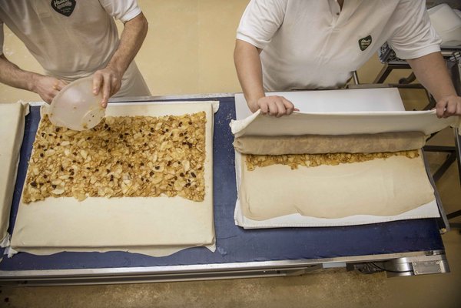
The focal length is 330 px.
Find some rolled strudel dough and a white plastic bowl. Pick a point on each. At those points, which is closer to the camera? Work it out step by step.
Rolled strudel dough: at (335, 189), depth ≈ 106.2 cm
White plastic bowl: at (77, 106), depth ≈ 93.9 cm
Compare the depths: 93.9 < 106.2
Closer to the camera: white plastic bowl
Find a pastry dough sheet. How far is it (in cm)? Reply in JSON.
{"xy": [124, 212], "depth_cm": 102.0}
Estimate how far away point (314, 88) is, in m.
1.261
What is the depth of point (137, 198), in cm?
103.8
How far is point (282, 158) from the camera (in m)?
1.096
